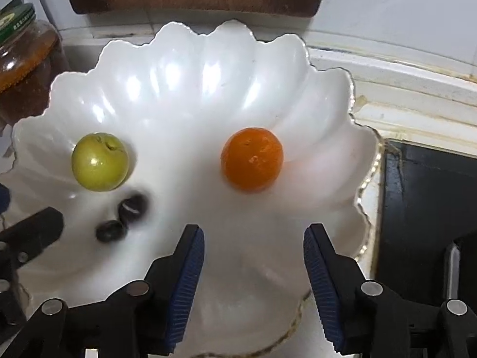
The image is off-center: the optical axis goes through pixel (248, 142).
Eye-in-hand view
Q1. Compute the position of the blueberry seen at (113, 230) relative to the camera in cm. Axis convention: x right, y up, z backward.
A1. (-10.4, -5.8, -19.9)

